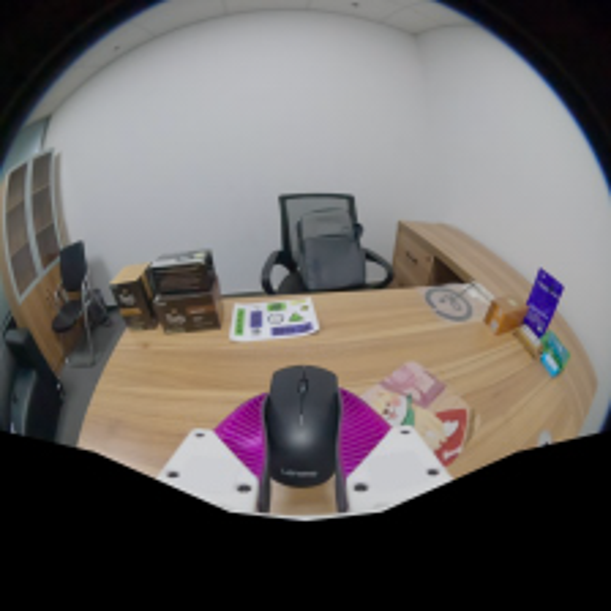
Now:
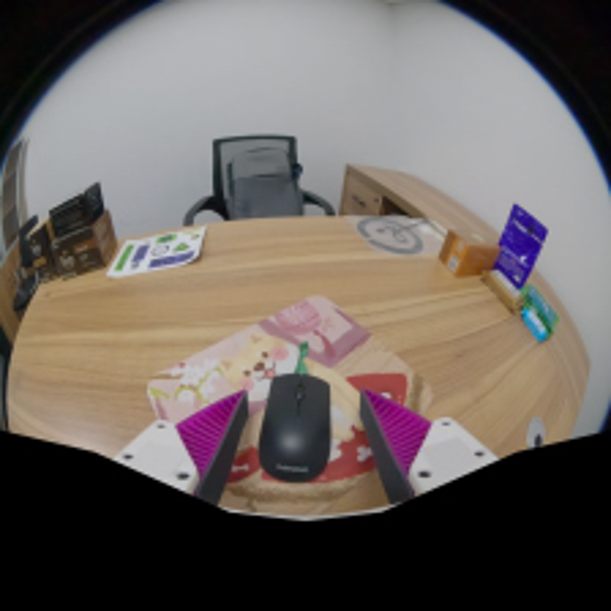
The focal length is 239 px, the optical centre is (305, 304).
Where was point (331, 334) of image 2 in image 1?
[423, 387]
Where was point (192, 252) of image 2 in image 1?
[309, 324]
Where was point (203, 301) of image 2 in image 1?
[334, 367]
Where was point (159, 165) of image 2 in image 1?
[220, 212]
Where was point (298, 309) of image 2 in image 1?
[401, 372]
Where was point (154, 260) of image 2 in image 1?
[274, 328]
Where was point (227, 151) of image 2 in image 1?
[294, 208]
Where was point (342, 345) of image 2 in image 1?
[430, 394]
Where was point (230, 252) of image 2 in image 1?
[340, 325]
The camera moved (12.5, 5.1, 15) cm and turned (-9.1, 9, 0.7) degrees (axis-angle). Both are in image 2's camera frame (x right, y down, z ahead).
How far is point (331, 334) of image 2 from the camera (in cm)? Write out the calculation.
Match in image 1: (423, 387)
Lens distortion: too large to triangulate
Depth by eye: about 28.3 cm
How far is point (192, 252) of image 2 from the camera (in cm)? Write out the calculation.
Match in image 1: (309, 324)
Lens distortion: too large to triangulate
Depth by eye: about 38.2 cm
